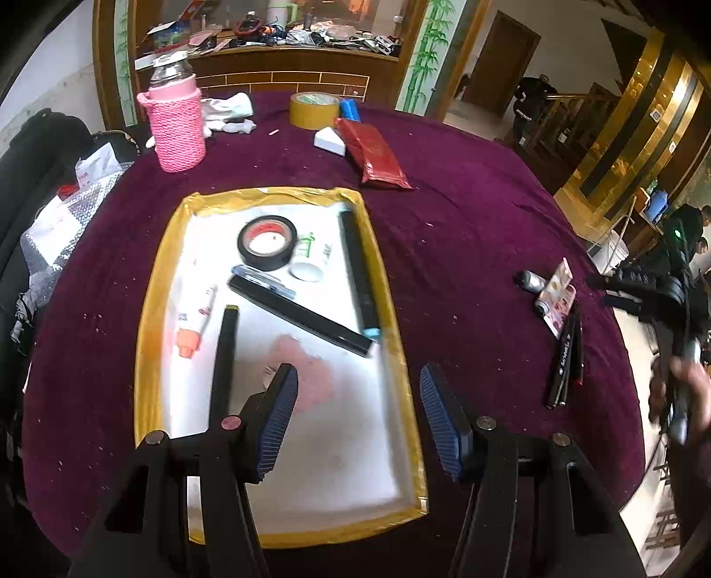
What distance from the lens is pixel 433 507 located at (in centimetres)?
16.8

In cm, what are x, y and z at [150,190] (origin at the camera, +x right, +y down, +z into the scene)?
(-28.9, -15.5, 27.8)

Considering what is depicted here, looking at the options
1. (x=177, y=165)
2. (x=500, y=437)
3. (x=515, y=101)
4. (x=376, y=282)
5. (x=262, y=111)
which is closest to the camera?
(x=500, y=437)

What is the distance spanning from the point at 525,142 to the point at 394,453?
362.8 centimetres

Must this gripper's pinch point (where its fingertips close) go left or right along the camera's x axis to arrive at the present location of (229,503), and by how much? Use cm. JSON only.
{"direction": "left", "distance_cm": 3.0}

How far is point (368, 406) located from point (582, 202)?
2.389 metres

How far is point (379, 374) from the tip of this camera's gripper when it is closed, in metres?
0.087

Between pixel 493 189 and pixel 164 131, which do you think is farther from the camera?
pixel 493 189

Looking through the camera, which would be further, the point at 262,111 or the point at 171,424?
the point at 262,111

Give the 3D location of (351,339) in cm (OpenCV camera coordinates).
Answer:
(-0.4, 3.0, 21.0)

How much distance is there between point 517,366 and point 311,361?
0.215 meters

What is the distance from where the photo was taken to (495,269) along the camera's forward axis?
12.68 inches

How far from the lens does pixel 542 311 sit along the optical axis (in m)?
0.279

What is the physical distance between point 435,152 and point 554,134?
3243mm

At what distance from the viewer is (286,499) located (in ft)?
0.498

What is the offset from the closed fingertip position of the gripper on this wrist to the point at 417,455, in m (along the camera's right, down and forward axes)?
(0.040, 0.065, 0.022)

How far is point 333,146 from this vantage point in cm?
37.3

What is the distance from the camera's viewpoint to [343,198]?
0.870ft

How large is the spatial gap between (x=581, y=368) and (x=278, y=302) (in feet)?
1.197

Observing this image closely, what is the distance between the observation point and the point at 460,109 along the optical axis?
10.273 feet

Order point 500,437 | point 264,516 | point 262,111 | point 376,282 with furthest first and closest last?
1. point 262,111
2. point 376,282
3. point 264,516
4. point 500,437

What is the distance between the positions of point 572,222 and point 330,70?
2078 mm

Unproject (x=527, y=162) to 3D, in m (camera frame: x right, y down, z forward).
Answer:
(1.845, -1.491, 2.251)

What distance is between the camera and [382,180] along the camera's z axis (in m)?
0.340

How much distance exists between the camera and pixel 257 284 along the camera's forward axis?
224mm

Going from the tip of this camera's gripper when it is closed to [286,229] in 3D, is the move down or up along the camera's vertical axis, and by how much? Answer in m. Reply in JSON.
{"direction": "up", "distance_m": 0.104}

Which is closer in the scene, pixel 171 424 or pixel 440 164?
pixel 171 424
